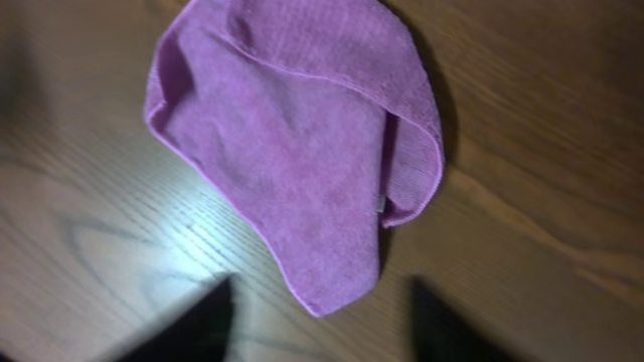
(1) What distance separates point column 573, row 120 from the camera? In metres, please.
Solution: ~0.258 m
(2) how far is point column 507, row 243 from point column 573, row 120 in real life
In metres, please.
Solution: ~0.112 m
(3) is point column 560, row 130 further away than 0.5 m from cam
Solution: no
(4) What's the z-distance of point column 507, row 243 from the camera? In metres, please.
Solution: ~0.271 m
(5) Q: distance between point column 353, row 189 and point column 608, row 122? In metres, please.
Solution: ~0.207 m
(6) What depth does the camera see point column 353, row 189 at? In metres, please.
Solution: ~0.278 m
